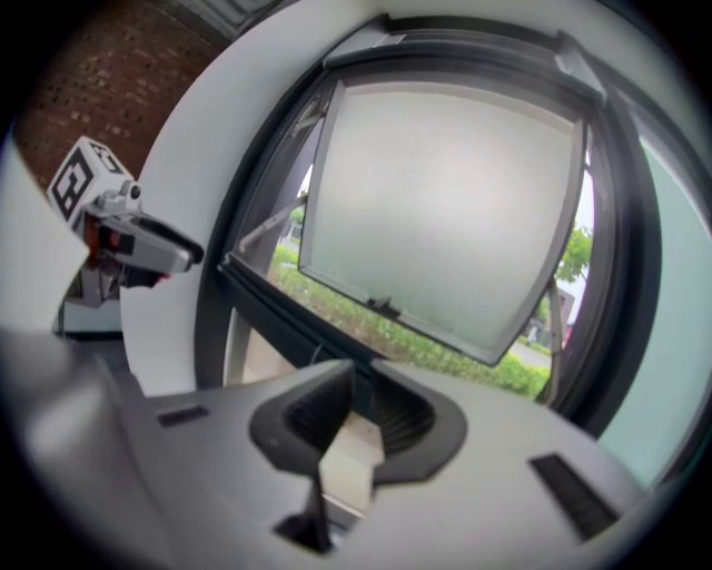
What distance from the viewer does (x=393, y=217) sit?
49.0 centimetres

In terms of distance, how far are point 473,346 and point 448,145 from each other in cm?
59.4

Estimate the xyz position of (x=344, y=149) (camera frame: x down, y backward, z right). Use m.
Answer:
(-0.458, -0.500, -0.055)

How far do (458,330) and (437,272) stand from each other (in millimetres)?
196

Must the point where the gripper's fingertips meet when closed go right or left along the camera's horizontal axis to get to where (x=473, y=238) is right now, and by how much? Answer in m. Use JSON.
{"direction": "right", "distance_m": 0.315}

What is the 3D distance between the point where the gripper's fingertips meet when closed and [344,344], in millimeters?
156

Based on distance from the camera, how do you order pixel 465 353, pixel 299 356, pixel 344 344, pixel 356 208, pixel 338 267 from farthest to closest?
pixel 338 267 → pixel 356 208 → pixel 465 353 → pixel 299 356 → pixel 344 344

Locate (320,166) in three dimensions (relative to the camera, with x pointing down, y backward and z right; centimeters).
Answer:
(-42.0, -54.1, -14.4)

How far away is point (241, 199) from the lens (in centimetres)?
39.0

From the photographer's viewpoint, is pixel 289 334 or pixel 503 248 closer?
pixel 289 334

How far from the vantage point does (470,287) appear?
431 mm

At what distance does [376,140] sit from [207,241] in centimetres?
60.6

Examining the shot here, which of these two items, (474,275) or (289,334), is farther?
(474,275)

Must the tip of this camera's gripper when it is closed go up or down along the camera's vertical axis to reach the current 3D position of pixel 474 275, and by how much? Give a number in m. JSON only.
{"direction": "up", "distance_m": 0.066}

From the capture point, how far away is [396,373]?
88 millimetres

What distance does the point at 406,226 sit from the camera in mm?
479

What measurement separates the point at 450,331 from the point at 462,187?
42.4 cm

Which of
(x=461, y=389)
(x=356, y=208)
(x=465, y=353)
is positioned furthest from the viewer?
(x=356, y=208)

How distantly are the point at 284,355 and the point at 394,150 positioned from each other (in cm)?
61.6

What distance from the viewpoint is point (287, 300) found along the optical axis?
305 millimetres

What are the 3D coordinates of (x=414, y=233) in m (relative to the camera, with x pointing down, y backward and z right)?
(-0.139, -0.472, 0.161)

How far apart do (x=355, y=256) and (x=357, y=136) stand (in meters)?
0.422

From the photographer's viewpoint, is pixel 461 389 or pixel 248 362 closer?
pixel 461 389

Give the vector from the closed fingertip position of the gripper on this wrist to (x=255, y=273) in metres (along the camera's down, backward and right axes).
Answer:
(-0.069, -0.243, -0.234)

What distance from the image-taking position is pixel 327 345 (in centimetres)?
26.0

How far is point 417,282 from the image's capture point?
1.650 feet

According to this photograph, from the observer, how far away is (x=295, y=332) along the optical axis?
11.13 inches
